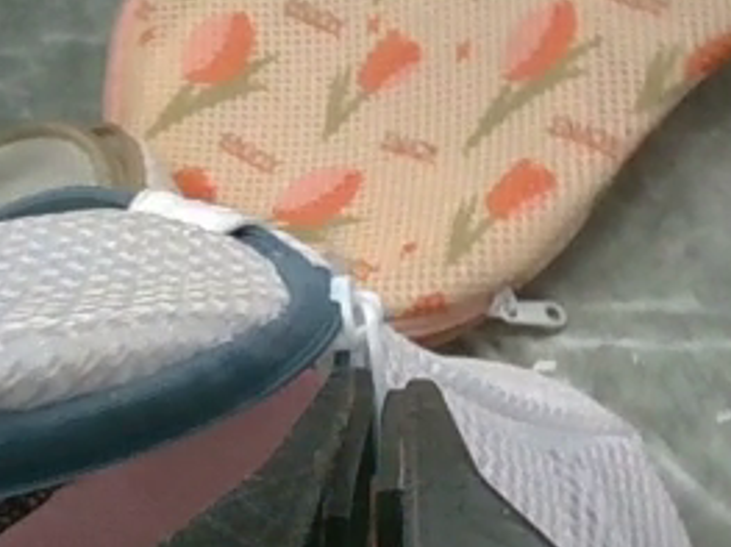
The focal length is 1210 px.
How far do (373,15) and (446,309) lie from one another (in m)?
0.11

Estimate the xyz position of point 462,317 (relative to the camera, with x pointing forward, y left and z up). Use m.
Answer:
(0.338, -0.028, -0.012)

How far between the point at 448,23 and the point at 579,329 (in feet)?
0.35

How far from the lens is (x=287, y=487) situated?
0.336 ft

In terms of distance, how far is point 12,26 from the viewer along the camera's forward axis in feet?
1.58

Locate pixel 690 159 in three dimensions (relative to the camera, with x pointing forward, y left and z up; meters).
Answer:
(0.363, -0.100, 0.035)

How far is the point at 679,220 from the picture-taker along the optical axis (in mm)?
354

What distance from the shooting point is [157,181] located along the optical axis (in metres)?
0.36

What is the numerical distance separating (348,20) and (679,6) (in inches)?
4.34

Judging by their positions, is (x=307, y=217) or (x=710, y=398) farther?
(x=307, y=217)

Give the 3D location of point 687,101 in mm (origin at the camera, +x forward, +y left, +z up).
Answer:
(373, -102, 54)

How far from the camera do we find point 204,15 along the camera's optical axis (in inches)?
16.00

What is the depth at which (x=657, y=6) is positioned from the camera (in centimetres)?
35.0

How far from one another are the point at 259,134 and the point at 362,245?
63mm

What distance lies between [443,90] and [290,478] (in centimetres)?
28.0

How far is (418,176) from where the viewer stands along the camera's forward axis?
1.186ft

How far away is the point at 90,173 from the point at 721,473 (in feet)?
0.67

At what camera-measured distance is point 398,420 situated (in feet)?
0.40

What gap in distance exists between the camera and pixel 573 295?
352mm
